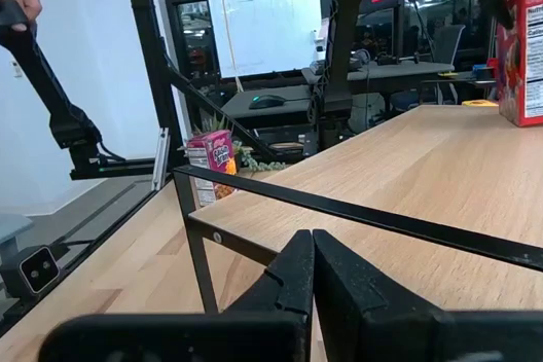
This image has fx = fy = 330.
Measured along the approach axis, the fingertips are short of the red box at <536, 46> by 240 mm.
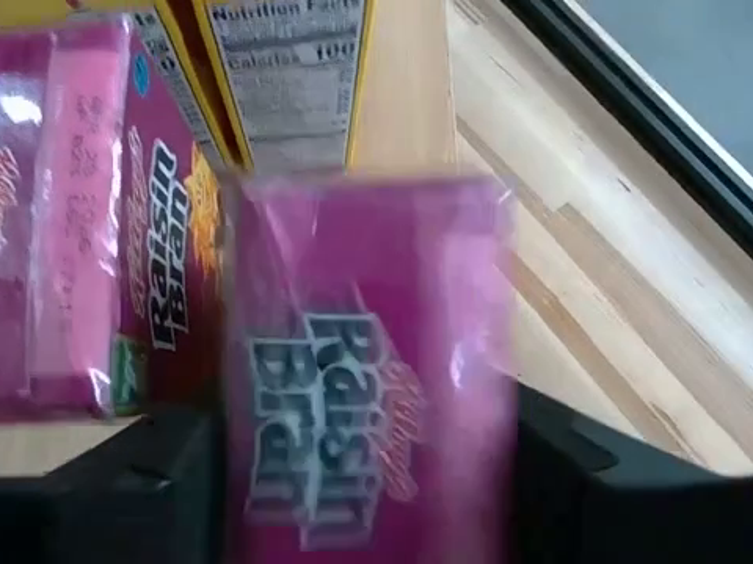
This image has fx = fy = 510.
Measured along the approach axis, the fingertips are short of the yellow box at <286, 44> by 44 mm.
